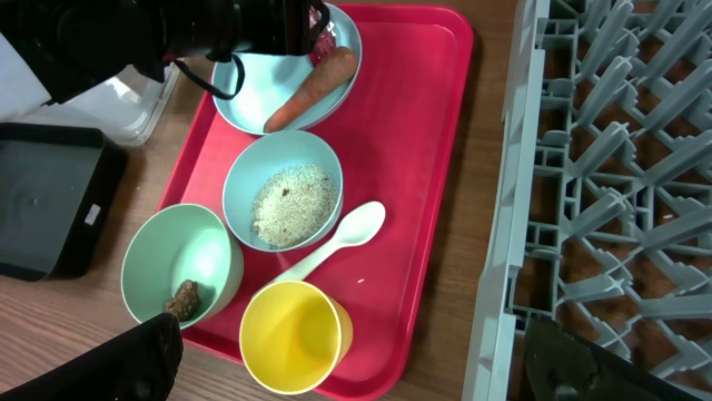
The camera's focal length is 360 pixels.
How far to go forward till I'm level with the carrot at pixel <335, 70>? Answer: About 33.1 centimetres
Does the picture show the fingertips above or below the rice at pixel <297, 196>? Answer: Below
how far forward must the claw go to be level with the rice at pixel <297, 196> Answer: About 26.0 centimetres
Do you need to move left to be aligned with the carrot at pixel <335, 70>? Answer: Yep
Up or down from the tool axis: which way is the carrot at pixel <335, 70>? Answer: Up
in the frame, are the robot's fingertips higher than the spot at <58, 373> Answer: Yep
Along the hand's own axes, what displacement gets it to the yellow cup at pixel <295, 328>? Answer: 5.2 centimetres left; 16.7 centimetres down; 17.3 centimetres forward
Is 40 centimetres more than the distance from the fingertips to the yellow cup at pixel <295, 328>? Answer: Yep
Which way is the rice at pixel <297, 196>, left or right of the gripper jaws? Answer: Left
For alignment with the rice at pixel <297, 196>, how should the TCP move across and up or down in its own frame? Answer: 5.7 centimetres left; 7.7 centimetres down
